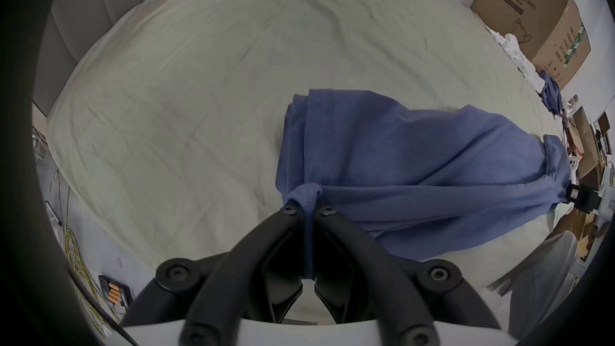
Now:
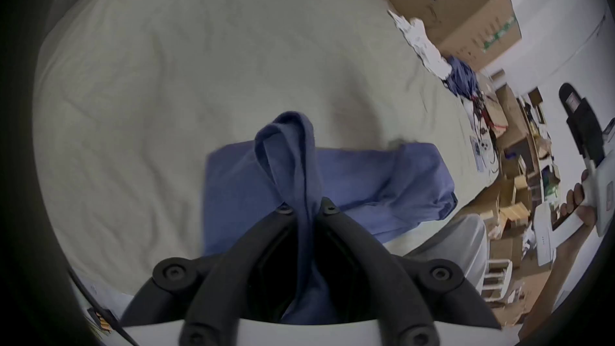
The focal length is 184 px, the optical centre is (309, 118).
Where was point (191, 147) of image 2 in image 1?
[391, 94]
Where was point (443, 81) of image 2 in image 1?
[539, 94]
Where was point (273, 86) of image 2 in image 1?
[442, 61]
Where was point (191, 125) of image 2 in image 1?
[385, 74]
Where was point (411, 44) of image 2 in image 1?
[511, 58]
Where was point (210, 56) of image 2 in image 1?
[379, 25]
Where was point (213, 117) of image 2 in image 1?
[405, 72]
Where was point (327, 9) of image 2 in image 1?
[446, 16]
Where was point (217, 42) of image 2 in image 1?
[379, 17]
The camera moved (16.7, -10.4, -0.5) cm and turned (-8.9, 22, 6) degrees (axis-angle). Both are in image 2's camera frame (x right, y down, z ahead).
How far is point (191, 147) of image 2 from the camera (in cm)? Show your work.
In image 1: (391, 94)
Lens distortion: too large to triangulate
Estimated depth ≈ 21.1 cm
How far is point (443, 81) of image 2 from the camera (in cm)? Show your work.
In image 1: (539, 94)
Lens distortion: too large to triangulate
Estimated depth ≈ 62.1 cm
